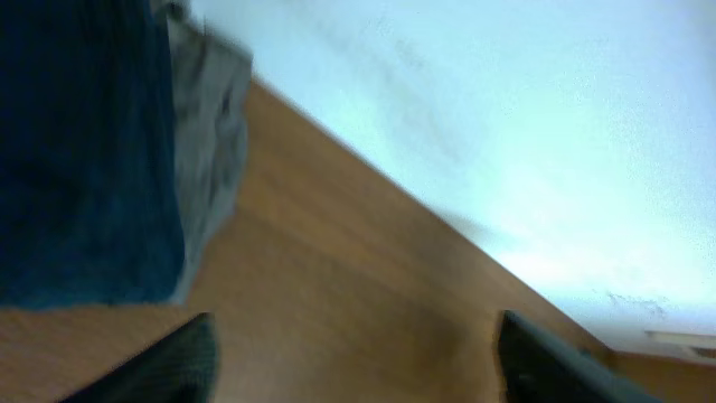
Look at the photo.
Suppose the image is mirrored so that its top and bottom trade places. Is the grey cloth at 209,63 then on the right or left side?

Left

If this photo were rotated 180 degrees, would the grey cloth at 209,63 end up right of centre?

Yes

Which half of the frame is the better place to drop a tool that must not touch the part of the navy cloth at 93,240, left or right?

Right

